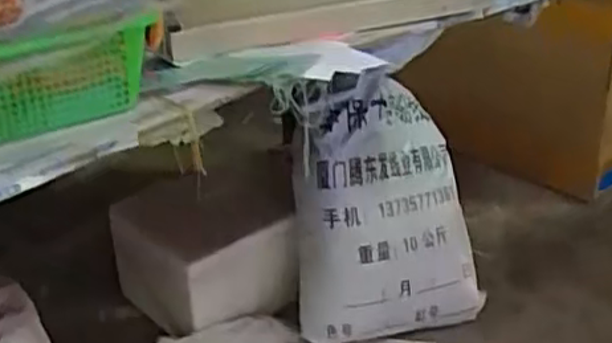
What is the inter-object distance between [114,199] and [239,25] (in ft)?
1.981

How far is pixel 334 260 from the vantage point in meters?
1.397

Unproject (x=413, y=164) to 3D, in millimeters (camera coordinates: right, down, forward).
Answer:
(202, -12, 1455)

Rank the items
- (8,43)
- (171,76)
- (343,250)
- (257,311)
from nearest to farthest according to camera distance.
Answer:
(8,43) < (171,76) < (343,250) < (257,311)

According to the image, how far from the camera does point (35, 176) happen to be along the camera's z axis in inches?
30.80

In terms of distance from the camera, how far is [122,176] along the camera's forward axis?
1658 mm

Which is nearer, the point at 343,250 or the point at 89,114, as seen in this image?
the point at 89,114

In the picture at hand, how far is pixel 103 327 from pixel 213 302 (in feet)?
0.734

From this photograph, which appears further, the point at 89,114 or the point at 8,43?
the point at 89,114

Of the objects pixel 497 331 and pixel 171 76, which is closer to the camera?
pixel 171 76

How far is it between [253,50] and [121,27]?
0.818 feet

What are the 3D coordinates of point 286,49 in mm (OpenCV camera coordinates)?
(-26, -162, 1030)

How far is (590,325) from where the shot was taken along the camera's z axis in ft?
4.893

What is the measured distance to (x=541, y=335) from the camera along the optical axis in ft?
4.879

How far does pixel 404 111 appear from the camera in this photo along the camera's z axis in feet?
4.963

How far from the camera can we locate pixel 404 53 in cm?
127.3

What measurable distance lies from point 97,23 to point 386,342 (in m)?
0.883

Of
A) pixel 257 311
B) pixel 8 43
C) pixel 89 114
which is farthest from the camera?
pixel 257 311

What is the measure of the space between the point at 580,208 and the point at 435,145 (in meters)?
0.506

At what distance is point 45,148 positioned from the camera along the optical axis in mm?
839

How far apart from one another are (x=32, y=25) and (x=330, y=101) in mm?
638

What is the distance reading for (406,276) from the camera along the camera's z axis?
4.663 feet

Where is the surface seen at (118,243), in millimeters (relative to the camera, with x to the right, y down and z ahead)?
(-360, 137, 1473)
